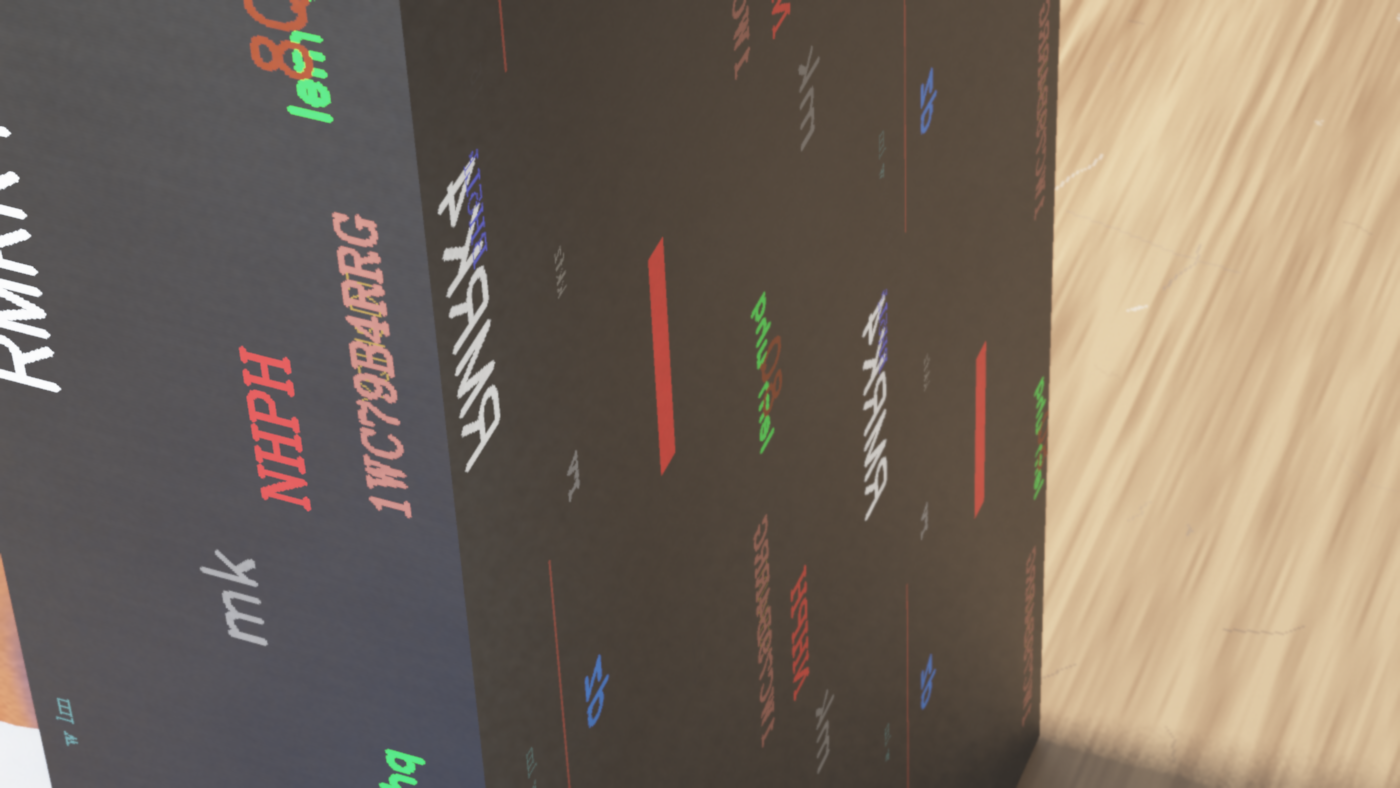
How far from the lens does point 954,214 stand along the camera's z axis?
1.780 ft

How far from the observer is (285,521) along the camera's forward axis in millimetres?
403

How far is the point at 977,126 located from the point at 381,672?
16.0 cm

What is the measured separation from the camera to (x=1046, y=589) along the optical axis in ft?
2.29

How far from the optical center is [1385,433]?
723 millimetres

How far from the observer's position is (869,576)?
54.5 centimetres

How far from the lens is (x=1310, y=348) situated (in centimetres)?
74.0

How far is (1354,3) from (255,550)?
449 mm

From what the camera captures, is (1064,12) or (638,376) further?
(1064,12)

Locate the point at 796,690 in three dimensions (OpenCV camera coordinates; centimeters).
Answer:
(1.2, 3.8, 52.4)

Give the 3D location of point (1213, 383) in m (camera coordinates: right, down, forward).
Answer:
(0.091, -0.002, 0.734)

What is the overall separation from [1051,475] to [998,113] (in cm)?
17.5

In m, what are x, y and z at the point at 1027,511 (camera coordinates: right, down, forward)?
(0.050, 0.018, 0.625)

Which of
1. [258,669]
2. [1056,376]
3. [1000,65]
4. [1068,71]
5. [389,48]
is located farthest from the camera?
[1068,71]

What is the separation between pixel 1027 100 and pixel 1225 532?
16.1 centimetres

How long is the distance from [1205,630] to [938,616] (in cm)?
11.5

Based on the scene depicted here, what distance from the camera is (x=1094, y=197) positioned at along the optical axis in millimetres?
772

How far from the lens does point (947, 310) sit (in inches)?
21.69

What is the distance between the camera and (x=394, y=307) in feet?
1.23

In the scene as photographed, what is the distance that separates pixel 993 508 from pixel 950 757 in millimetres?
40

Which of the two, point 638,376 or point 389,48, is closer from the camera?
point 389,48

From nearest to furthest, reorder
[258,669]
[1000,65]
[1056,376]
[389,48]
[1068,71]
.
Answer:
[389,48] < [258,669] < [1000,65] < [1056,376] < [1068,71]
